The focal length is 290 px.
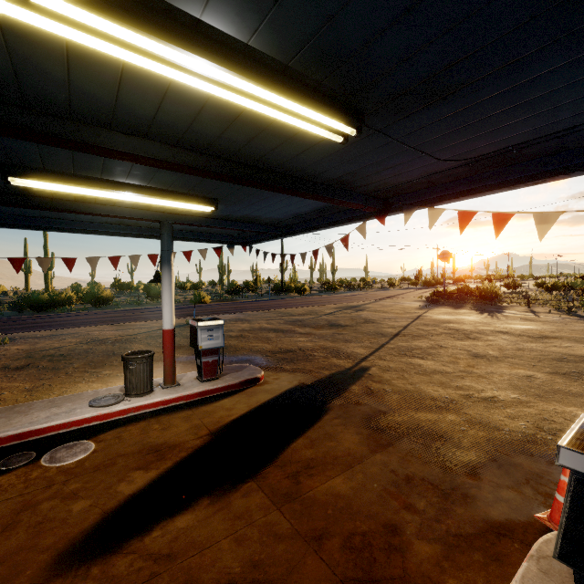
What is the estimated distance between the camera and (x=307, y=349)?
11.1 metres

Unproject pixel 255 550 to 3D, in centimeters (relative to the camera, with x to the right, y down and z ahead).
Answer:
(-37, 261, 295)

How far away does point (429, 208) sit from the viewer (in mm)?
4965

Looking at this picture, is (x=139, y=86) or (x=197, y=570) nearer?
(x=139, y=86)

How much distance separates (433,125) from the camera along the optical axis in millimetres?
3014

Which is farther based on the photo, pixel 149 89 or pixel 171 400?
pixel 171 400

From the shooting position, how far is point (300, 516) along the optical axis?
3.47m

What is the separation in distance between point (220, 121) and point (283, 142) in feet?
2.51

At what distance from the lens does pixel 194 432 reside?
17.1 ft

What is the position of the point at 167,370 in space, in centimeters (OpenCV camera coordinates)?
(-295, 187, 691)

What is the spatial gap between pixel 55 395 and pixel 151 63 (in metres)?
7.88

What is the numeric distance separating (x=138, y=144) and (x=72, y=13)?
5.89ft

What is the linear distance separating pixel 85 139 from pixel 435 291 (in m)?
30.0

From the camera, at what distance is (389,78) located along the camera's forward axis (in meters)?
2.30

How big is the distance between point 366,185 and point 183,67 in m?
3.54

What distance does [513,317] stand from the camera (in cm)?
1753

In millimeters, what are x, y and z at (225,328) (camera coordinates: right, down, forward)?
(-3244, 1812, 14320)

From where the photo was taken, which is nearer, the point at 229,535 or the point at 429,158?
the point at 229,535

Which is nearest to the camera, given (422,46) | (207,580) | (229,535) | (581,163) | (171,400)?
(422,46)

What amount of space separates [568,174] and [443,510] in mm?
4344

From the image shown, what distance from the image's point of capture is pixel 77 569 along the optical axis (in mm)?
2750

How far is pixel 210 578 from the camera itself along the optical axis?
105 inches

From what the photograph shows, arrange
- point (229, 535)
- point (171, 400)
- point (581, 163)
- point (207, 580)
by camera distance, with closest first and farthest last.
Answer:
point (207, 580) → point (229, 535) → point (581, 163) → point (171, 400)
